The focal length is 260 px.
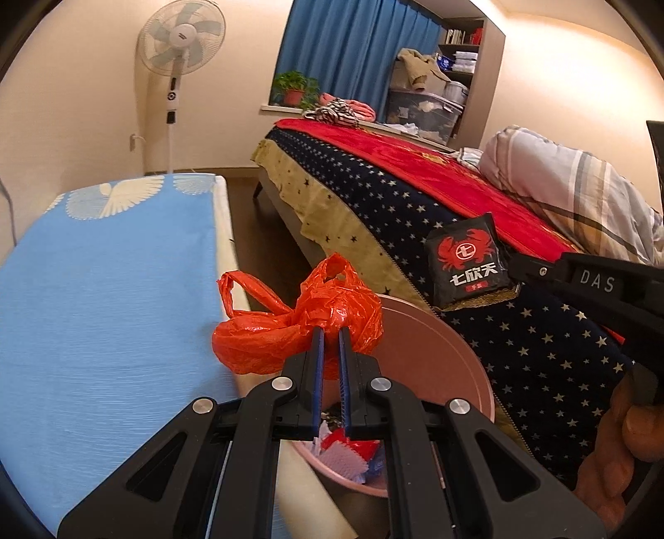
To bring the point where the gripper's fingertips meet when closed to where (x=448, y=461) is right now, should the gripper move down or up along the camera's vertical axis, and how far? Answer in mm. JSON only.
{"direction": "down", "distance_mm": 18}

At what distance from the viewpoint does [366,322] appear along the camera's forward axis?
0.442 ft

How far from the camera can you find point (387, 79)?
2000mm

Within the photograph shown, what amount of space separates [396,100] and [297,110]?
1262 millimetres

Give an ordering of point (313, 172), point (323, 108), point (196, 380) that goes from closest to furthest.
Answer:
point (196, 380) < point (313, 172) < point (323, 108)

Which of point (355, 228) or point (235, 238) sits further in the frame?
point (235, 238)

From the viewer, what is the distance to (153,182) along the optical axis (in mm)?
448

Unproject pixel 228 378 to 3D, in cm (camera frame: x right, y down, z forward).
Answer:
(-8.1, 8.4, 17.6)

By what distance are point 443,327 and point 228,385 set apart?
26.9 centimetres

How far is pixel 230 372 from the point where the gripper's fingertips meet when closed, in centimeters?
10.5

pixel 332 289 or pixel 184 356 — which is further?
pixel 184 356

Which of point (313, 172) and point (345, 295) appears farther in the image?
point (313, 172)

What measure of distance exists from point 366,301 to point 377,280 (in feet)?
0.985

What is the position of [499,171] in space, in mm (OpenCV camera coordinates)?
(518, -309, 623)

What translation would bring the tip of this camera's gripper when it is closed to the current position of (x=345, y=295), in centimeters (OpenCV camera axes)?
(0.8, -2.1, 1.0)

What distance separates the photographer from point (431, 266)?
0.200 meters

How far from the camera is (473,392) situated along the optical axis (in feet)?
0.829

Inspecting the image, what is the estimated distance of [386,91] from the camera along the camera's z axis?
2.079 metres

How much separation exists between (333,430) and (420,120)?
94.97 inches

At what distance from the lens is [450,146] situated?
7.096ft

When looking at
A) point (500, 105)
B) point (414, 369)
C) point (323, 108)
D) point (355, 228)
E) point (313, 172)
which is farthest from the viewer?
point (500, 105)

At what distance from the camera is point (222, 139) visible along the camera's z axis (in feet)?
4.370

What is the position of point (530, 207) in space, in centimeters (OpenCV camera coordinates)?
(52.8, -16.9, 51.7)

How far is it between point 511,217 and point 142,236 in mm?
556

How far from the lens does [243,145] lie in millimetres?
1430

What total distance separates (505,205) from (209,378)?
0.481 metres

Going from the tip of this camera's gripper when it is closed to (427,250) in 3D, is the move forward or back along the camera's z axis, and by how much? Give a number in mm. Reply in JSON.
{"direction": "forward", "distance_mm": 81}
